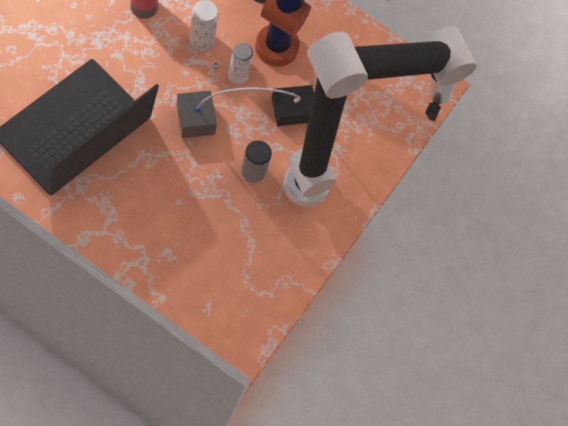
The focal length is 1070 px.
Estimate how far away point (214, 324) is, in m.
2.611
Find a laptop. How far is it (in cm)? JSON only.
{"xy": [72, 124], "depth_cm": 274.0}
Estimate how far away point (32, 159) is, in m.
2.691
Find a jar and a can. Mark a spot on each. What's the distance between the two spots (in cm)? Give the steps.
Jar: pixel (204, 25), depth ≈ 275.8 cm
Can: pixel (255, 161), depth ≈ 265.1 cm
Offset across the image ≈ 38.1 cm
Depth offset = 275.8 - 265.1 = 10.7 cm
Straight-line distance = √(offset across the image² + depth offset²) = √(38.1² + 10.7²) = 39.6 cm
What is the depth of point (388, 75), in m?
2.231
